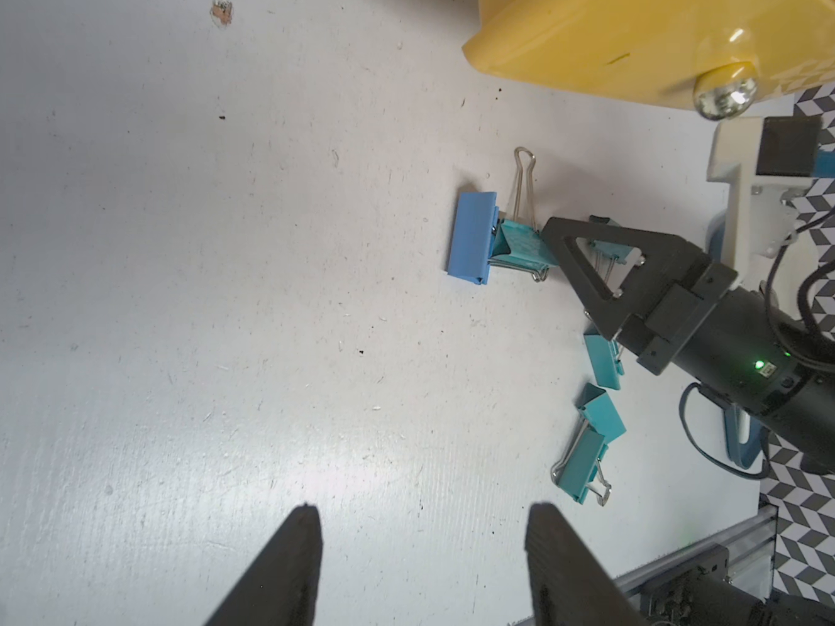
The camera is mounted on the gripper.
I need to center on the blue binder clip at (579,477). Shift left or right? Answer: right
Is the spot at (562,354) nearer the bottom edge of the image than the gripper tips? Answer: nope
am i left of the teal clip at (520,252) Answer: yep
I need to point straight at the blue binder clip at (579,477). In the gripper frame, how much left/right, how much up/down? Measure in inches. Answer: right by 5.6 inches, down by 8.0 inches
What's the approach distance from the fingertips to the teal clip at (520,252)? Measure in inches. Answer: approximately 7.8 inches
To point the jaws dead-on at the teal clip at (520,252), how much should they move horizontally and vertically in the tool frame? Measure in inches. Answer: right by 3.1 inches, down by 1.0 inches
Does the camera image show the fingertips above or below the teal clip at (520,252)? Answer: below
